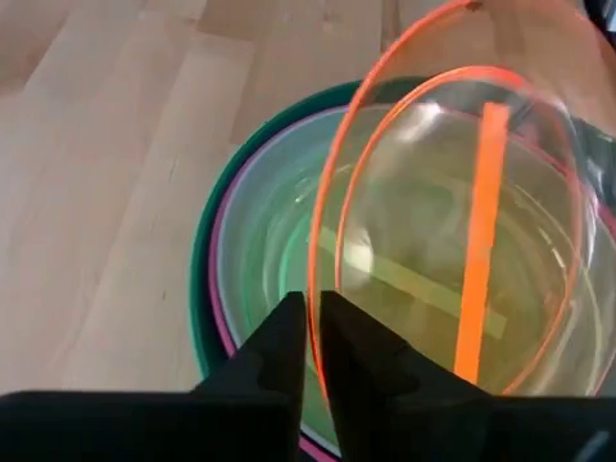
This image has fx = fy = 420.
true distance point <141, 85> to point <87, 375>: 0.189 meters
depth to point <141, 85>: 0.273 meters
larger camera distance point <87, 375> or point <90, 66>: point <90, 66>
estimated depth of point <139, 196>: 0.233 meters
depth reading for point <159, 294>: 0.208 meters
point <150, 212> depth: 0.229 meters
